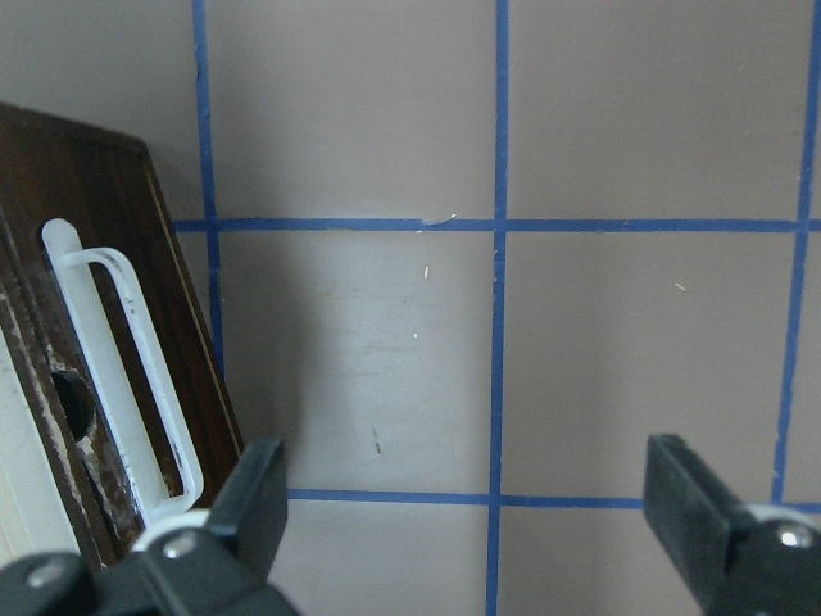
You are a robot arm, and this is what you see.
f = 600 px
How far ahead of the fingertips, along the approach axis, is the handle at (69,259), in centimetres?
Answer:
17.8
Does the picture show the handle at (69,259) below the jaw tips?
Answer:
no
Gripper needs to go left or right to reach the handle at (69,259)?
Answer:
left
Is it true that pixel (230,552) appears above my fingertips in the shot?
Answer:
no
